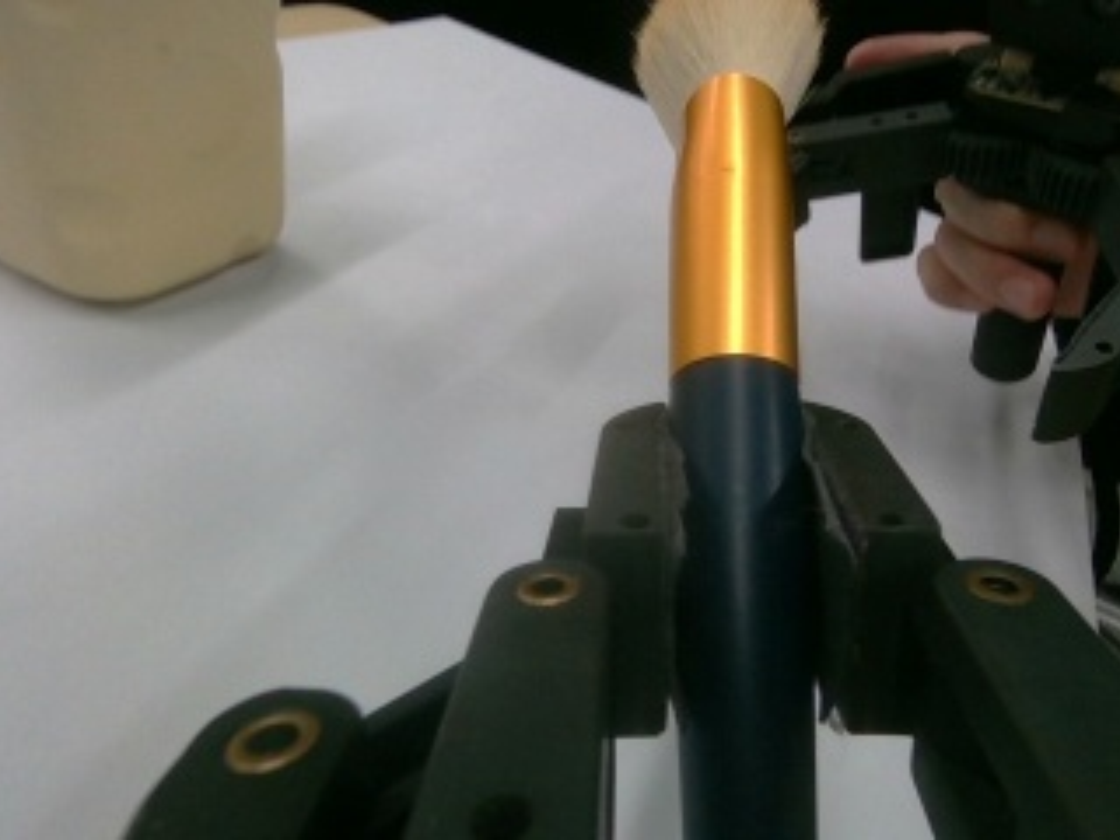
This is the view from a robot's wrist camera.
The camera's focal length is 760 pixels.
Is the gold ferrule neither right of the centre nor in the exact middle of the photo?
No.
Reading the photo left to right like a line of English text, do you come to the gold ferrule after or before the photo's centre?
After.
